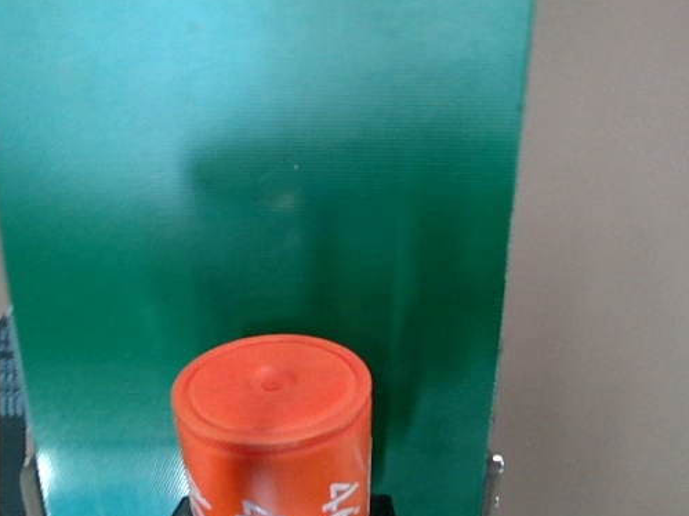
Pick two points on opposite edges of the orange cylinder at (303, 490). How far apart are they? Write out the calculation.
Physical span ~ 4.2 cm
Edges: (189, 490), (369, 490)
Span in the image = 369 - 189 = 180 px
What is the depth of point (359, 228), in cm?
15.3
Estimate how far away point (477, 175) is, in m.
0.148
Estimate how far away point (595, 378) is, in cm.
24.6
